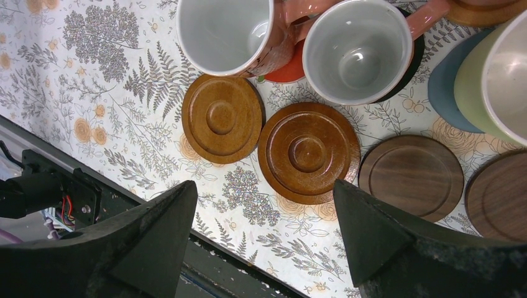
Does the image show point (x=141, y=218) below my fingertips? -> Yes.
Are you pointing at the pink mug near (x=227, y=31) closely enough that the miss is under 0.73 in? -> No.
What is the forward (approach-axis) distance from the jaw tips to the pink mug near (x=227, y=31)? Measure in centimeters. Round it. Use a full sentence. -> Projected onto the approach axis, the distance from the fingertips to the pink mug near (x=227, y=31) comes to 16 cm.
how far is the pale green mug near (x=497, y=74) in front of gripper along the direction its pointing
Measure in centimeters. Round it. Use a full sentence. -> Ignoring sideways offset, the pale green mug near (x=497, y=74) is ahead of the fingertips along the gripper's pointing direction by 11 cm.
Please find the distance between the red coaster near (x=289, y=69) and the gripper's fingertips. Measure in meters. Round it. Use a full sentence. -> The red coaster near (x=289, y=69) lies roughly 0.17 m from the fingertips.
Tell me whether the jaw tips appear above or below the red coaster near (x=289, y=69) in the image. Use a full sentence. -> The jaw tips appear below the red coaster near (x=289, y=69) in the image.
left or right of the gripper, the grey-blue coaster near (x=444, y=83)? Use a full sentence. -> From the hand's current position, the grey-blue coaster near (x=444, y=83) is to the right.
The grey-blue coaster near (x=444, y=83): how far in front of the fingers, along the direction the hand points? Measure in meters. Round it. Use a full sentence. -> The forward offset of the grey-blue coaster near (x=444, y=83) from the gripper's fingertips along the approach axis is 0.11 m.
